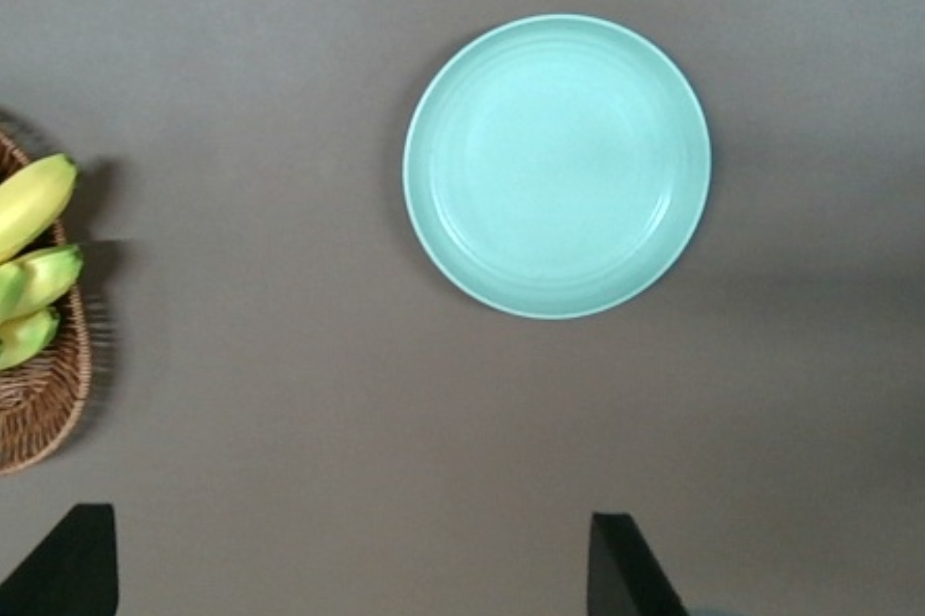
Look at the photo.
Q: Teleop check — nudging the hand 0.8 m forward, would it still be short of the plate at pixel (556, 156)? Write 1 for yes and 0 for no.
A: 0
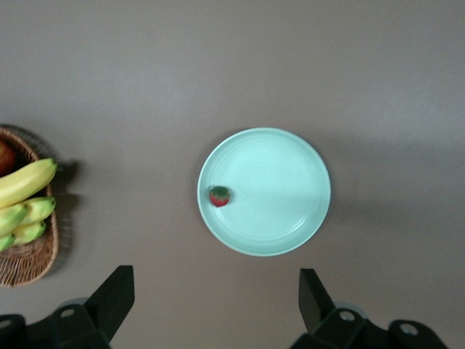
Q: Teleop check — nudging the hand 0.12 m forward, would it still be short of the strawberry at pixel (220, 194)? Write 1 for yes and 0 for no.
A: 1
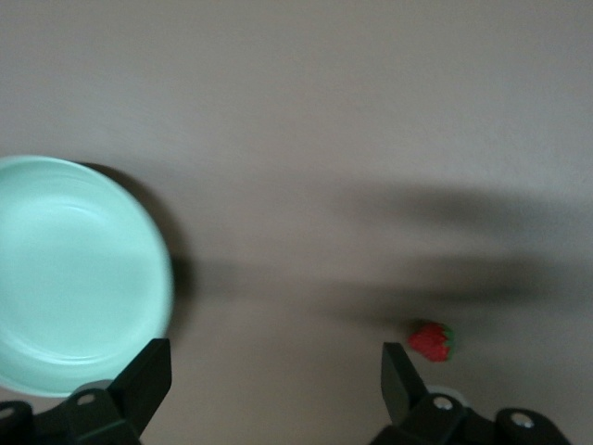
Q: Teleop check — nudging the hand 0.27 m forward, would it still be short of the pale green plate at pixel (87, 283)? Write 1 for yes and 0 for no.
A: 0
